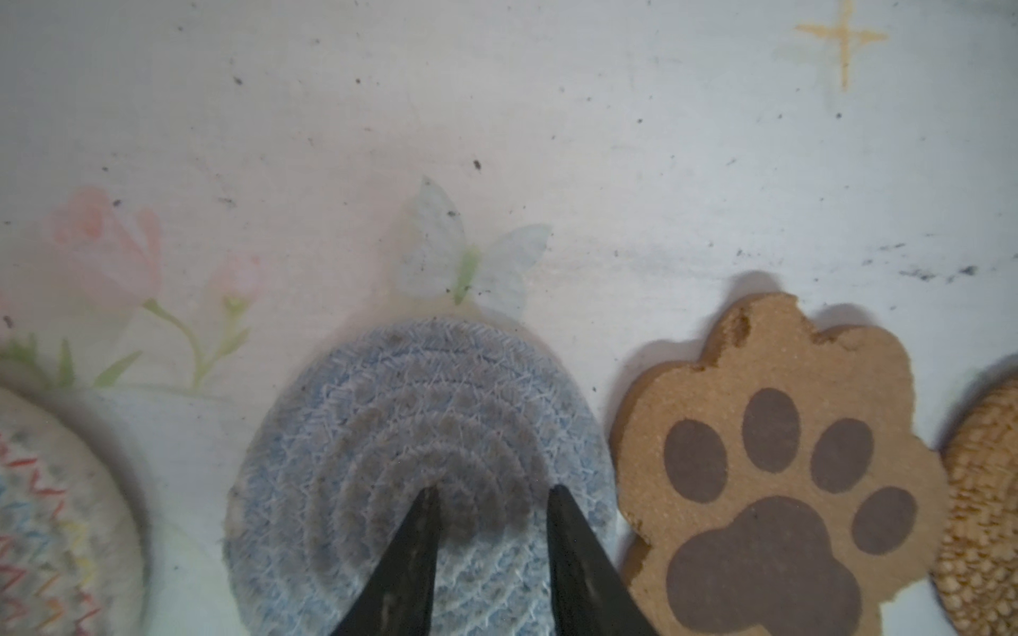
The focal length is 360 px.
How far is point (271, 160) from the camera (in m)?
0.098
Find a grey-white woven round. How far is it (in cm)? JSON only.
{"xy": [440, 403], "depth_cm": 9.7}
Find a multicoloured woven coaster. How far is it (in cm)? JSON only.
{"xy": [72, 584], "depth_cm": 8.7}
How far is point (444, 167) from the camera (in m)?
0.104
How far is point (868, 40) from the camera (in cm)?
12.4
